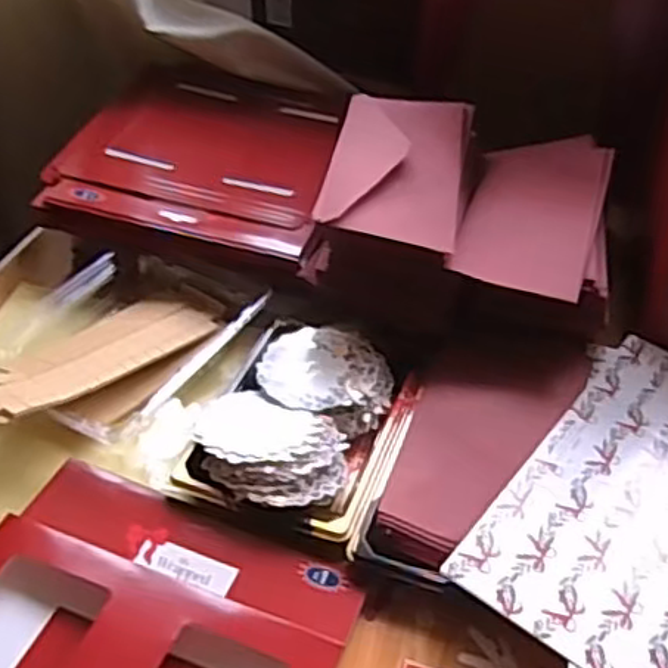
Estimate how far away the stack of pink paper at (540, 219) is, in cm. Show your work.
Opposite edges: (459, 227), (601, 226)
True span ≈ 10.5 cm
Span in pixels = √((601 - 459)² + (227 - 226)²) = 142 px
Focal length ≈ 860 px
Depth = focal length · true span / span in pixels = 860 · 10.5 / 142 = 63.6 cm
